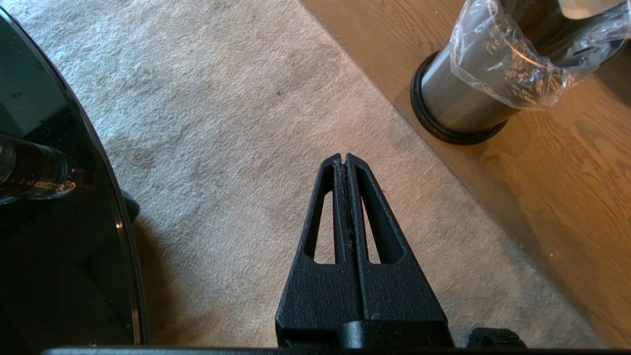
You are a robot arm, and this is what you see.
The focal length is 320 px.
Quick one: depth of the steel trash bin at (463,99) (inches)? -> 23
i need the depth for the spot at pixel (559,120)
Give it in inches. -> 29
What's the spatial distance between the spot at pixel (606,137) and the spot at pixel (216,108) (inches)? -> 35
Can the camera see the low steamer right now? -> no
